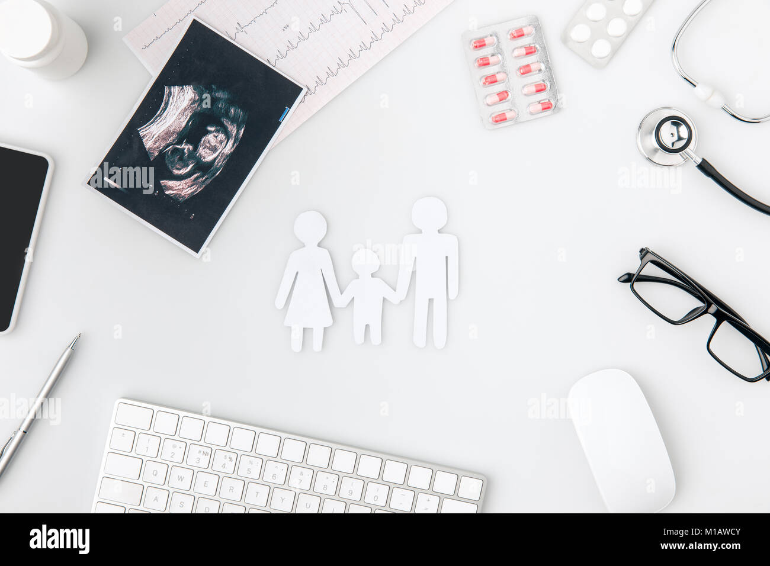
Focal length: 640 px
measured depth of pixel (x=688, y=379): 49.0 centimeters
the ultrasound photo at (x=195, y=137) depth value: 48.5 centimeters
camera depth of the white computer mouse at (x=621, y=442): 46.8 centimeters
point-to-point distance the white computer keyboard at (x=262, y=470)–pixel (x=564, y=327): 25.1 centimeters
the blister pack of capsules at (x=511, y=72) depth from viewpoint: 48.2 centimeters
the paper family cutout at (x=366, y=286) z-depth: 48.9 centimeters
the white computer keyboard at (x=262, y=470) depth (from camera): 47.9 centimeters
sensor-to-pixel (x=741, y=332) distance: 47.5 centimeters
